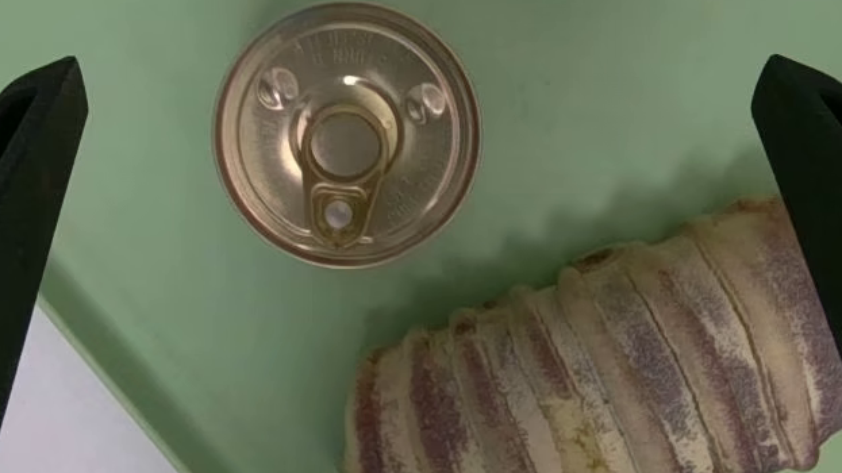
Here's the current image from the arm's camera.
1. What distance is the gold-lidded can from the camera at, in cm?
21.9 cm
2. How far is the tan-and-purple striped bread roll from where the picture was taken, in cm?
21.0 cm
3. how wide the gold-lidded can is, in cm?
6.6 cm
